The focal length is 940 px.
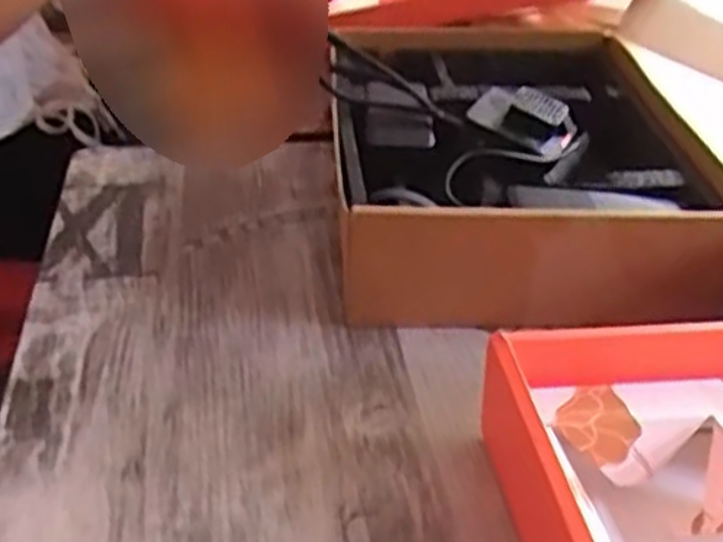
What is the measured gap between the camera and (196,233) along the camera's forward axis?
712mm

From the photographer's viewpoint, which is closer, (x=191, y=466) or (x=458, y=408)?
(x=191, y=466)

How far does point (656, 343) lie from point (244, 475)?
0.229 meters

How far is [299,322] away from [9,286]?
2.778 ft

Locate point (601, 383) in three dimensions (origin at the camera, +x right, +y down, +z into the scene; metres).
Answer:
(0.127, 0.060, 0.495)

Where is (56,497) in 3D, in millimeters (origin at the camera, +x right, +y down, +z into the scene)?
(-152, 113, 477)

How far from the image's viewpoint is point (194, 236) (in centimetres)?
70.8

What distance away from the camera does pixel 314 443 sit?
1.685 ft

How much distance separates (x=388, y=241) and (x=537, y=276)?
9.9cm

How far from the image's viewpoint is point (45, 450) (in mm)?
506

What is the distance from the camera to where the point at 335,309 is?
0.627 metres

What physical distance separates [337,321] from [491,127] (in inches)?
8.44

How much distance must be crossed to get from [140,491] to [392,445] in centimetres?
13.3

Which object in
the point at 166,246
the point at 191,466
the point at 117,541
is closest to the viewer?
the point at 117,541

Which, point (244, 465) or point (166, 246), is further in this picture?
point (166, 246)

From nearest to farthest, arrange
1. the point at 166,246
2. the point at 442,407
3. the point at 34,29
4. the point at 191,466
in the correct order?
the point at 191,466, the point at 442,407, the point at 166,246, the point at 34,29

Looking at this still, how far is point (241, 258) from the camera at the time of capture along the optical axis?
0.682 metres

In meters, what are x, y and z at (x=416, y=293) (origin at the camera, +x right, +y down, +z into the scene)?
(0.035, 0.014, 0.595)

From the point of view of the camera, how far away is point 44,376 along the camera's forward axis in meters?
0.561

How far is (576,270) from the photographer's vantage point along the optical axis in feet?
1.943

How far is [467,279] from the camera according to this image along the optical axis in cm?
58.9

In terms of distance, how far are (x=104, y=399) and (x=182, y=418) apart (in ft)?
0.170

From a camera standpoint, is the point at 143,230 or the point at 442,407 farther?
the point at 143,230
